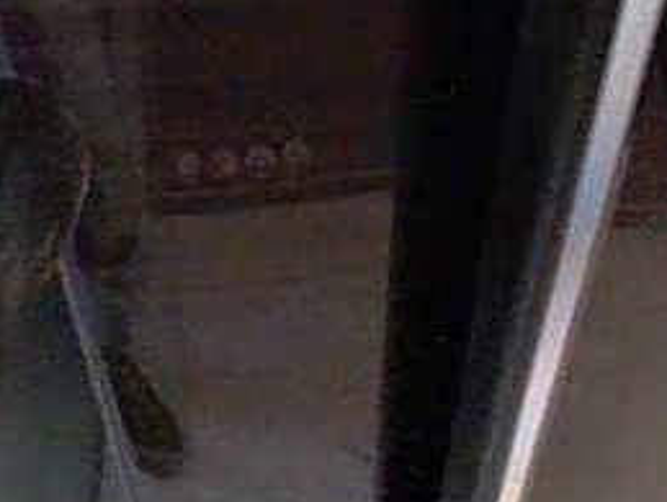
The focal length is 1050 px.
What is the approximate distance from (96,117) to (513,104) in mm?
40

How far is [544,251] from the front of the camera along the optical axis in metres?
0.098

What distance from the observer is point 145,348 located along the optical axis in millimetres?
128

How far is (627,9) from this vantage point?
7.8 centimetres

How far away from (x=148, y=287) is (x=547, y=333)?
44 millimetres

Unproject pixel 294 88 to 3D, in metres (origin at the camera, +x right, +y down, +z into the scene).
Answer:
(-0.004, -0.016, 0.100)

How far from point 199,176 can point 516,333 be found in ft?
0.119

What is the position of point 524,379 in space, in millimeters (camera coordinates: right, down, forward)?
(20, 13, 114)

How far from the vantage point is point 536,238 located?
9.8 cm

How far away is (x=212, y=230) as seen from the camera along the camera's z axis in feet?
0.371

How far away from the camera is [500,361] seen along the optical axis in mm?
116

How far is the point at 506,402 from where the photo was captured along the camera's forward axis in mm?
119

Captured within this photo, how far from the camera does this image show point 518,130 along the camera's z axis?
0.096 metres

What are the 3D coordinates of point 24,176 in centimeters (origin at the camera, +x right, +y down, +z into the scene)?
(-2.7, -0.7, 9.1)

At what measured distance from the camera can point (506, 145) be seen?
0.099 metres
